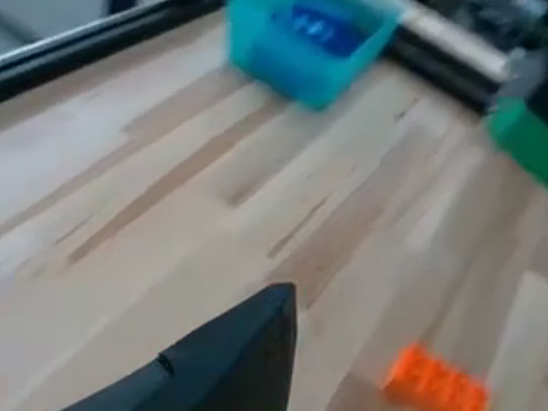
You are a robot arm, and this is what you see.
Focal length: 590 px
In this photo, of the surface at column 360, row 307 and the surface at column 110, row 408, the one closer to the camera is the surface at column 110, row 408.
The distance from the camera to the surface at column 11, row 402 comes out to 13.0 in.
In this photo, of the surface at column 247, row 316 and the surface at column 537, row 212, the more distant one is the surface at column 537, row 212.
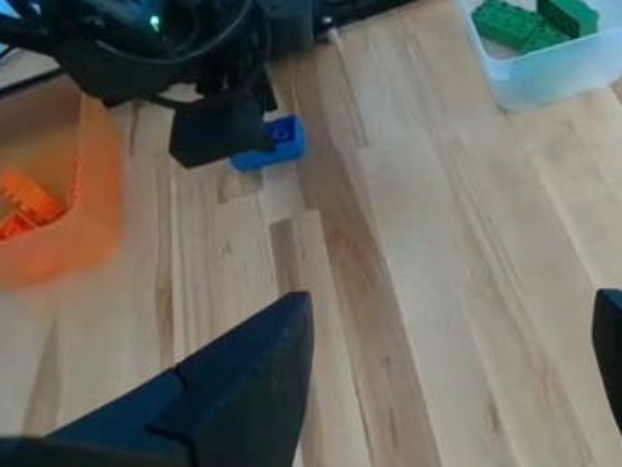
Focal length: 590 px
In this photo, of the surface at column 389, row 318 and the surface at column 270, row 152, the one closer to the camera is the surface at column 389, row 318.
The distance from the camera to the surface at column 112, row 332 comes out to 20.0 in.
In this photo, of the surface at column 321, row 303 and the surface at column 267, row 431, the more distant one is the surface at column 321, row 303.
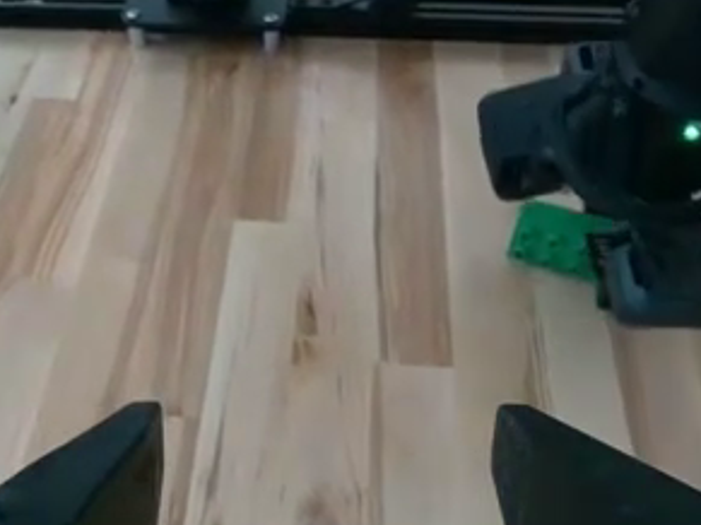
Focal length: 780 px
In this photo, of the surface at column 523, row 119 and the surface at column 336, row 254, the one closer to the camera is the surface at column 523, row 119.
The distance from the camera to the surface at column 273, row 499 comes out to 14.7 in.
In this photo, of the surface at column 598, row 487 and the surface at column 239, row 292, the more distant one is the surface at column 239, row 292.
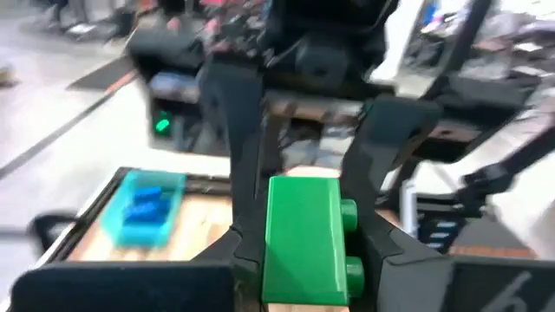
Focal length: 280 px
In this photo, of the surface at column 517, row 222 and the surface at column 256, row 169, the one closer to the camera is the surface at column 256, row 169.
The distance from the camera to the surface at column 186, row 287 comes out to 1.4 in.
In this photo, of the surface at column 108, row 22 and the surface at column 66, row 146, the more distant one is the surface at column 108, row 22.
